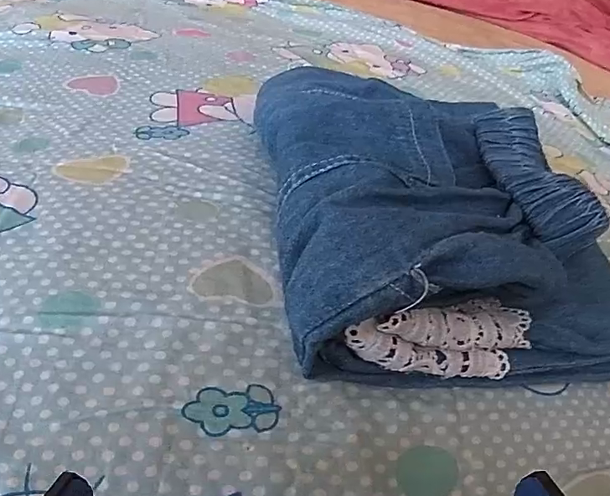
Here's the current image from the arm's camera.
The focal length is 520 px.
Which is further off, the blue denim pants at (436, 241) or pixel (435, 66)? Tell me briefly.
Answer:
Pixel (435, 66), I'd say.
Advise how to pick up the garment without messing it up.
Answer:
Grip all of its layers together and lift it gently so it stays folded.
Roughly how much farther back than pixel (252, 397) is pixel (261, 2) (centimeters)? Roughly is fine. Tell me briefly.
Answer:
Looks like 36 cm.
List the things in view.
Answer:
A folded blue denim garment with white lace trim, a light-blue cartoon-print sheet, some red fabric in the background, and the tips of a gripper.
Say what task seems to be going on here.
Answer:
Folding clothes
